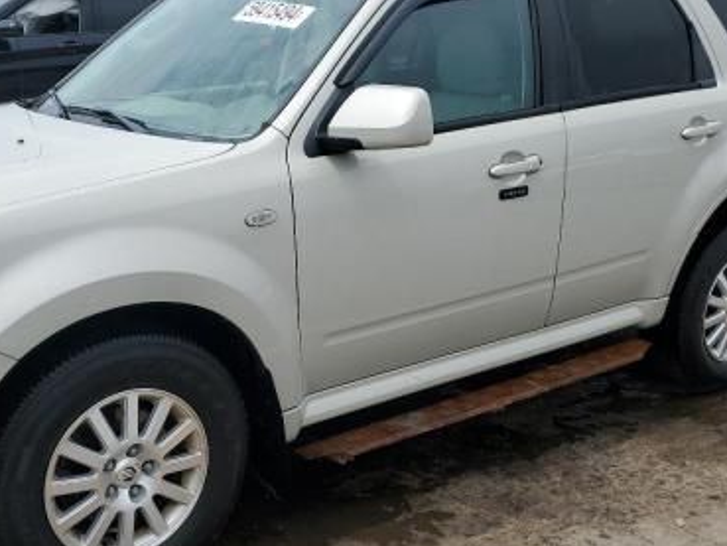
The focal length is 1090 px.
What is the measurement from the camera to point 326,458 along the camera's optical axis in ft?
11.2

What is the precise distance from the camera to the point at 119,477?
292 centimetres

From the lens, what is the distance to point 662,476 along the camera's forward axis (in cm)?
405

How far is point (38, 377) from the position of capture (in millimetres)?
2728

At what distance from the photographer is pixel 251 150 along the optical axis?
10.2ft

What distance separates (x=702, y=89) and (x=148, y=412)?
2.63 m

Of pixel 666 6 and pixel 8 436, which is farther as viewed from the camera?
pixel 666 6

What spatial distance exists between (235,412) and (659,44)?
231cm

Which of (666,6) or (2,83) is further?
(2,83)

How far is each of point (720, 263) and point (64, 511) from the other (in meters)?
2.91

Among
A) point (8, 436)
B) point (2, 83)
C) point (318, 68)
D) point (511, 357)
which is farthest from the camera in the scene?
point (2, 83)

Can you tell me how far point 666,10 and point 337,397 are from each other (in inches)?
83.7

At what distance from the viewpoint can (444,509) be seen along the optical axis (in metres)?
3.72

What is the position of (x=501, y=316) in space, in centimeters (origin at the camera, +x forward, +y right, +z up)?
(382, 47, -15)

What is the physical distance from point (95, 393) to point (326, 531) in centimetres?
107

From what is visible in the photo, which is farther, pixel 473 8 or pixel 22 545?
pixel 473 8

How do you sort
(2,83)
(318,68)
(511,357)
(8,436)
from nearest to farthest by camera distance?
(8,436) < (318,68) < (511,357) < (2,83)

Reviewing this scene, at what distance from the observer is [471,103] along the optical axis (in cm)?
369

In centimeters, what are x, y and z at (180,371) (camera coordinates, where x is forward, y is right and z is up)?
(295, -50, -27)

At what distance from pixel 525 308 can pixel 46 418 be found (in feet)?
6.00

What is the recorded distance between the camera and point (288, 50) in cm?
349

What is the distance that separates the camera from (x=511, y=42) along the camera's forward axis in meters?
3.84

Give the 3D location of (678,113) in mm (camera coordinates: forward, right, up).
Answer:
(4258, 1194, 610)
